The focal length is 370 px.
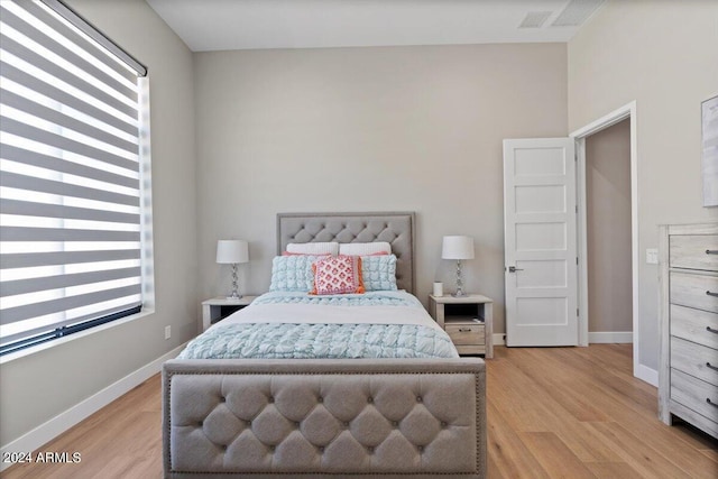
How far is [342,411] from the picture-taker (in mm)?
1699

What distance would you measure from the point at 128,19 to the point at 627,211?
16.6ft

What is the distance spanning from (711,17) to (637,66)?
0.63 meters

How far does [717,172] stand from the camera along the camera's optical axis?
2262 mm

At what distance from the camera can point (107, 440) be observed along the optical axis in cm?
215

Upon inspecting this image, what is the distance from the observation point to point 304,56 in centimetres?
401

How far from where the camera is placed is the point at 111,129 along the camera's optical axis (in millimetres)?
2812

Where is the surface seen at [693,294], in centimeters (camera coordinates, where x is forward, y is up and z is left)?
(204, -31, -186)

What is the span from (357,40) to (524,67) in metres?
1.83

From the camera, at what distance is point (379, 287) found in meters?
3.46

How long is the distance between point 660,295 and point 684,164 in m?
1.01

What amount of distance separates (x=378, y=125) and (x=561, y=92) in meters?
2.01

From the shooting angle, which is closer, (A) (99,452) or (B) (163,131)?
(A) (99,452)

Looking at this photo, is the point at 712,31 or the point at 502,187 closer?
the point at 712,31

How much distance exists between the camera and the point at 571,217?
12.5 feet

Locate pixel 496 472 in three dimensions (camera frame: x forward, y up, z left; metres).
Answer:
(1.81, -1.15, -0.68)

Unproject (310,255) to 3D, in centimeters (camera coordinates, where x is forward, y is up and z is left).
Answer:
(363, -15, 48)

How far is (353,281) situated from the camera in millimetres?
3316

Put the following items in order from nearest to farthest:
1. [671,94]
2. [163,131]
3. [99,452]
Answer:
[99,452]
[671,94]
[163,131]

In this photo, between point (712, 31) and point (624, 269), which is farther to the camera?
point (624, 269)

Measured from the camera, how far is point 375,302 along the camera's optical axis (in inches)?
115

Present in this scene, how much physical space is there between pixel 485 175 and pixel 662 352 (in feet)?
7.51

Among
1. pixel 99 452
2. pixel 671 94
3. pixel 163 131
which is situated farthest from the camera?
pixel 163 131
